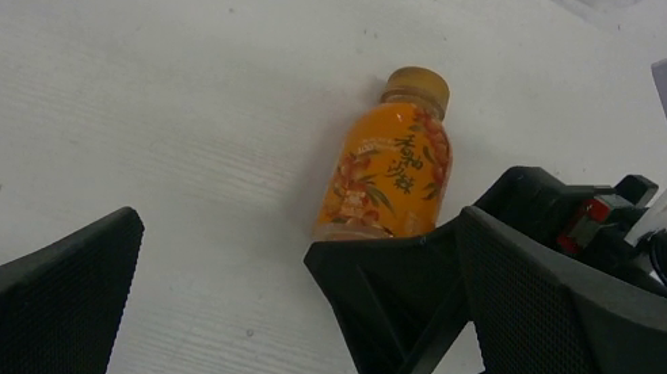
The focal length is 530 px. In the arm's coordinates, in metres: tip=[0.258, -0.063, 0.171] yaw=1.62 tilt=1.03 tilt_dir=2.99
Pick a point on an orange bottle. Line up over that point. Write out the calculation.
Orange bottle: pixel (385, 190)
Spot straight below the gripper: (210, 244)
Gap right in the picture ≈ 0.079 m
Gap up in the picture ≈ 0.028 m
Picture right, in the arm's axes = (cos(yaw), sin(yaw)) = (cos(1.62), sin(1.62)) = (-0.049, 0.999)
Picture up, in the arm's axes = (-sin(yaw), cos(yaw)) = (-0.999, -0.049)
Move = gap right × picture right + gap up × picture up = 0.079 × (-0.049, 0.999) + 0.028 × (-0.999, -0.049) = (-0.032, 0.078) m
New position = tip + move = (0.258, -0.063) + (-0.032, 0.078) = (0.226, 0.015) m
Distance to move = √((-0.032)² + 0.078²) = 0.084 m
Lined up to begin with (within 0.02 m)? 0.084 ≥ 0.02, so no
